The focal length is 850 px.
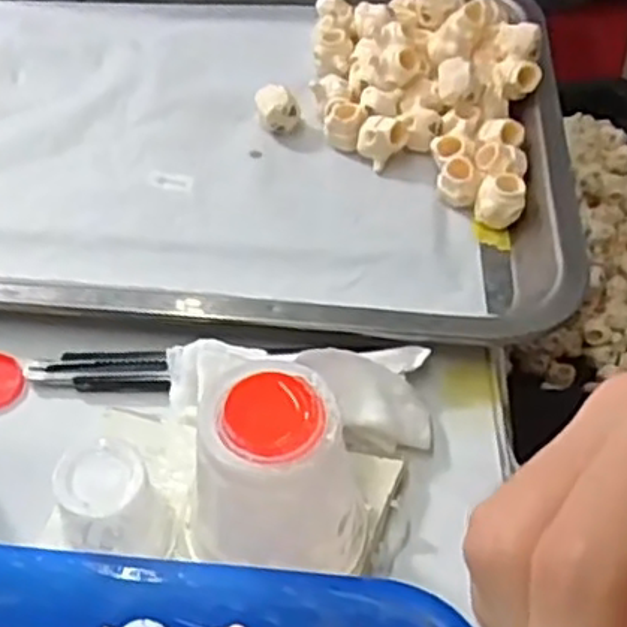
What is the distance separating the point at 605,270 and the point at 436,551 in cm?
43.4

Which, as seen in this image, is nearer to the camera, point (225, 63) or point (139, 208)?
point (139, 208)

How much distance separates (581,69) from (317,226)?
0.83m

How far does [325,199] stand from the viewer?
15.39 inches

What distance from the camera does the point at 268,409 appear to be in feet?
0.77

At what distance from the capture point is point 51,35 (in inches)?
18.71

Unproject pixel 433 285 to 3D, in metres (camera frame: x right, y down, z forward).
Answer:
(0.049, -0.012, 0.362)

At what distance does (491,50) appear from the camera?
0.44 metres

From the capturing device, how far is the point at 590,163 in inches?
26.57

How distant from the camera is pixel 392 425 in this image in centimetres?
30.0

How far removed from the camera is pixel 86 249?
14.63 inches

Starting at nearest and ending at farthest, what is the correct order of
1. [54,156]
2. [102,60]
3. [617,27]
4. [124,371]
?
[124,371] → [54,156] → [102,60] → [617,27]

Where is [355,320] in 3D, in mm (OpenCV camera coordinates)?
(15, 3, 326)

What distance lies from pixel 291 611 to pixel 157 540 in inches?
2.07

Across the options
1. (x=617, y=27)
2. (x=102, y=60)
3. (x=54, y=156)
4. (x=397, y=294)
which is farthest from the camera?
(x=617, y=27)

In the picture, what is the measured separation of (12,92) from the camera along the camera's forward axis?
1.441 ft

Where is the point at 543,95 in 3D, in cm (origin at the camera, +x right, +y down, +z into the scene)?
(10.7, -10.2, 41.8)

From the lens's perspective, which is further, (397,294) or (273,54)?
(273,54)

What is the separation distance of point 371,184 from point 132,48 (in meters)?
0.17

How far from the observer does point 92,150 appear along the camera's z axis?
0.41m

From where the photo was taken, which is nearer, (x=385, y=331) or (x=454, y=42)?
(x=385, y=331)

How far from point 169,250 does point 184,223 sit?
0.02 meters

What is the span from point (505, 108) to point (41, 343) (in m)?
0.24
